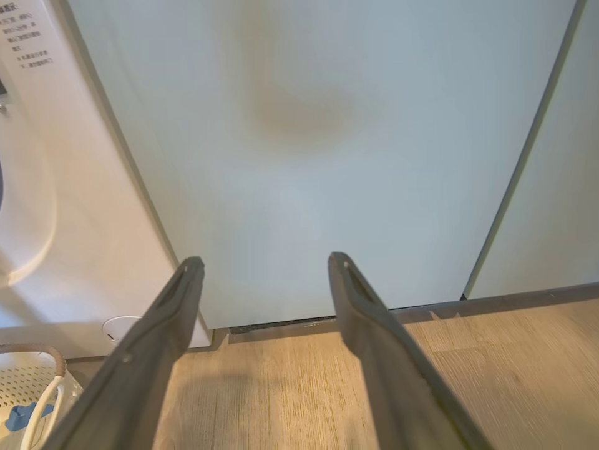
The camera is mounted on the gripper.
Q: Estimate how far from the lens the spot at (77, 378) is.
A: 0.523 m.
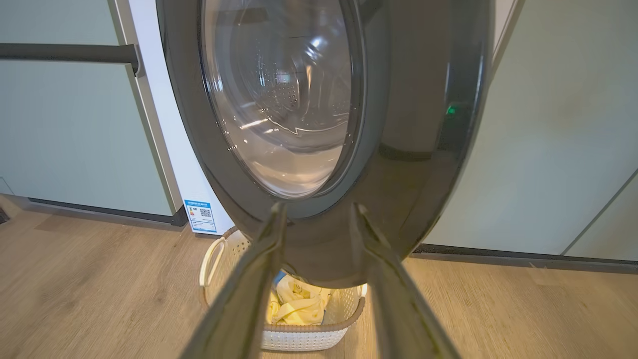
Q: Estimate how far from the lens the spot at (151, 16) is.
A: 0.383 m.
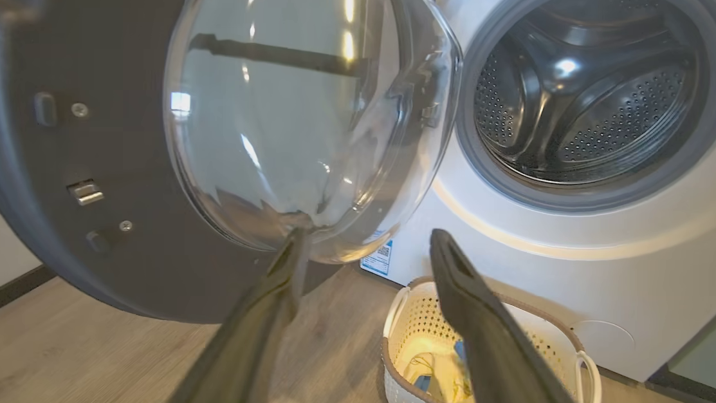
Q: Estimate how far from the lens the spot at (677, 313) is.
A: 0.460 m.
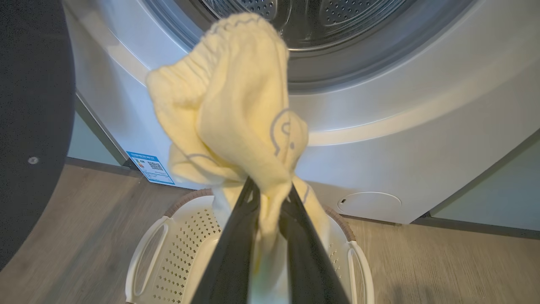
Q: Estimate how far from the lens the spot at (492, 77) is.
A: 0.188 m.
